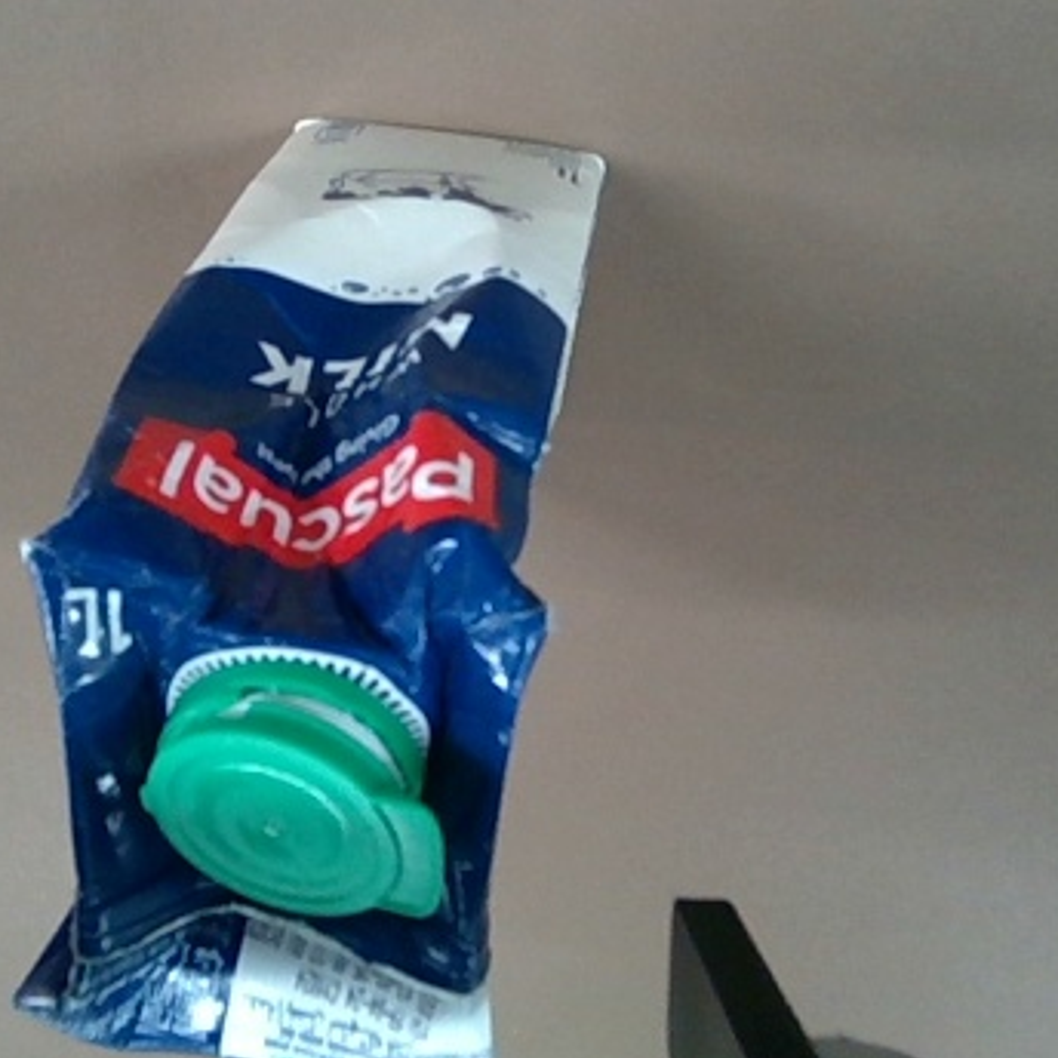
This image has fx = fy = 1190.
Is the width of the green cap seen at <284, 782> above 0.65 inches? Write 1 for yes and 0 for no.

1

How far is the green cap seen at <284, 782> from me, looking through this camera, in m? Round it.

The depth is 0.13 metres.

